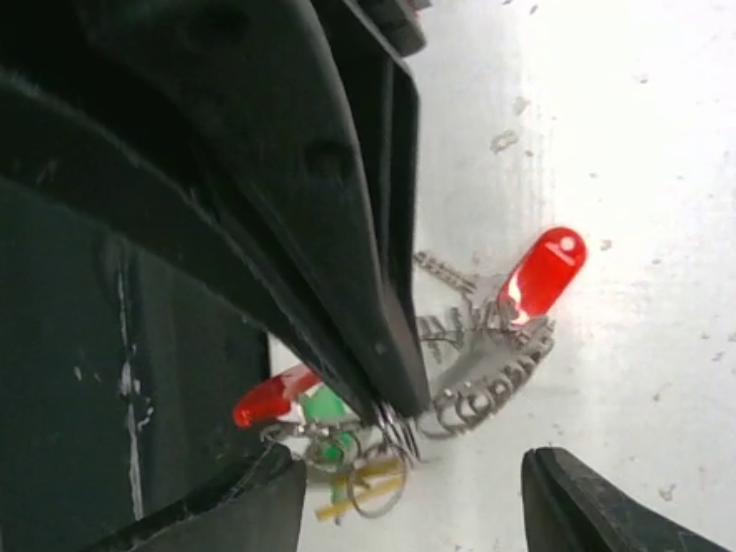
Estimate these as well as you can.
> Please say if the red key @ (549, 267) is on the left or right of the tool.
right
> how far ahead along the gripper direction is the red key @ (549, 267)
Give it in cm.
15.2
